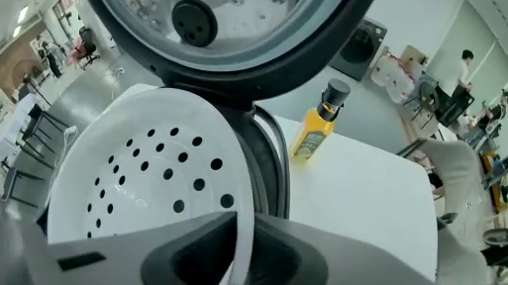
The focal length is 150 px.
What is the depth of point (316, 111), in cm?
24.6
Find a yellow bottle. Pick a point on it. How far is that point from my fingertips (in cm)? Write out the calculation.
Where the fingertips would meet: at (233, 210), depth ≈ 10.7 cm
Yellow bottle: at (318, 123), depth ≈ 24.3 cm
Forward = object depth - fingertip depth = 24.3 - 10.7 = 13.6 cm
Right of the fingertips ≈ 13.8 cm
Down from the fingertips ≈ -8.3 cm
Straight-line distance = sqrt(forward^2 + right^2 + down^2) = sqrt(13.6^2 + 13.8^2 + (-8.3)^2) = 21.1 cm
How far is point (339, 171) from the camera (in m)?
0.345
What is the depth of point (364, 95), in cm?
172.5
